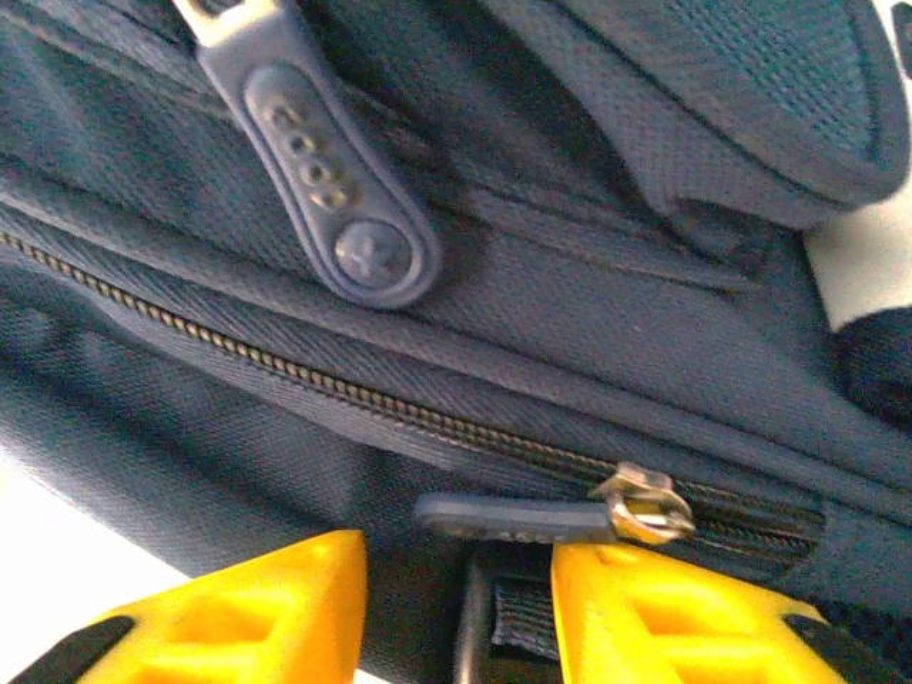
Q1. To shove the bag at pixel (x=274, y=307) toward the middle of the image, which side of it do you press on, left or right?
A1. left

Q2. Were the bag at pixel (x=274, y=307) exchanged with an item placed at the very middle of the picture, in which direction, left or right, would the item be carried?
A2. left

